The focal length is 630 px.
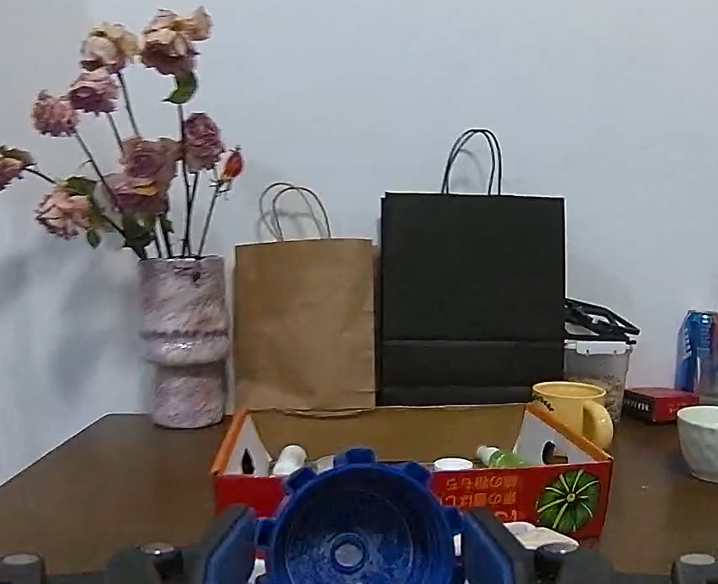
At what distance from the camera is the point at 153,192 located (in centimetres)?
76.0

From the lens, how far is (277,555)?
14.0 centimetres

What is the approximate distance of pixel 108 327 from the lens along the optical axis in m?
0.974

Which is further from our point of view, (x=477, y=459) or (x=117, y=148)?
(x=117, y=148)

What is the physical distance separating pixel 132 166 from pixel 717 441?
2.467ft

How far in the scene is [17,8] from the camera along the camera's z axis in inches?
37.22

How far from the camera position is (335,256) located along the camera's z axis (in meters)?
0.907

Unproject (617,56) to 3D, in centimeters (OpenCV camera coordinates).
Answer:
(42.2, -39.9, 93.8)

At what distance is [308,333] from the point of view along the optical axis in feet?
2.952

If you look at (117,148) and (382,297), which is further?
(117,148)

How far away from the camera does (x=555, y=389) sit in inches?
30.60

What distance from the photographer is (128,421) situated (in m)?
0.890

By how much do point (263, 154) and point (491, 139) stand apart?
1.150 ft

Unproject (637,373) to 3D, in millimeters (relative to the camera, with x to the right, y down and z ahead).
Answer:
(460, 125, 966)

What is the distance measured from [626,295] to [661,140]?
268mm

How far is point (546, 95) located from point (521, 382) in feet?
1.493

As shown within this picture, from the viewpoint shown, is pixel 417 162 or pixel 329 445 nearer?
pixel 329 445

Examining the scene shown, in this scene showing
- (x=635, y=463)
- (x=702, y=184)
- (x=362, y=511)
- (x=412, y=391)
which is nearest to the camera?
(x=362, y=511)

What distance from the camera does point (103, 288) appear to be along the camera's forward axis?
97.1 centimetres

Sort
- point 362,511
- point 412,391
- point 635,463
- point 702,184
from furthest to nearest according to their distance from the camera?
point 702,184 → point 412,391 → point 635,463 → point 362,511

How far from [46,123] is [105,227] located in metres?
0.173

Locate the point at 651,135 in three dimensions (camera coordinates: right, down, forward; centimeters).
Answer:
(47.7, -26.8, 94.4)

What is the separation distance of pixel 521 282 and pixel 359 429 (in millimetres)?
316
